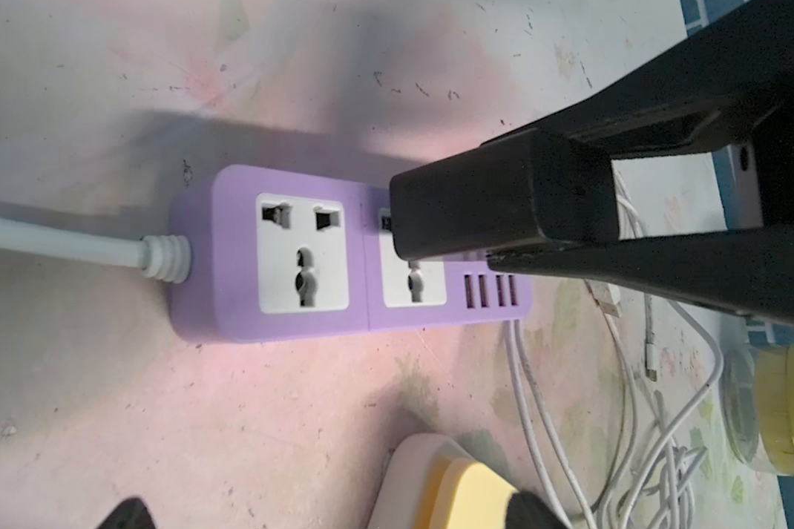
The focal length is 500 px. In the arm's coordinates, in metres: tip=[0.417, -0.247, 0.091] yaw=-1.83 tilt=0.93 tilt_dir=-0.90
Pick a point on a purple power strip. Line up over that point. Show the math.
Purple power strip: at (217, 312)
Spot straight below the gripper: (177, 443)
Error right in the image ≈ -0.002 m
Error up in the image ≈ 0.035 m
Image right, in the arm's axes = (cos(yaw), sin(yaw)) = (cos(-1.83), sin(-1.83)) = (-0.256, -0.967)
Image up, in the arm's axes = (-sin(yaw), cos(yaw)) = (0.967, -0.256)
Move = error right × image right + error up × image up = -0.002 × (-0.256, -0.967) + 0.035 × (0.967, -0.256) = (0.034, -0.007) m
Target = tip + move = (0.417, -0.247) + (0.034, -0.007) = (0.451, -0.254) m
Distance to move = √(0.034² + (-0.007)²) = 0.035 m
Lined up to begin with (within 0.02 m)? 0.035 ≥ 0.02, so no
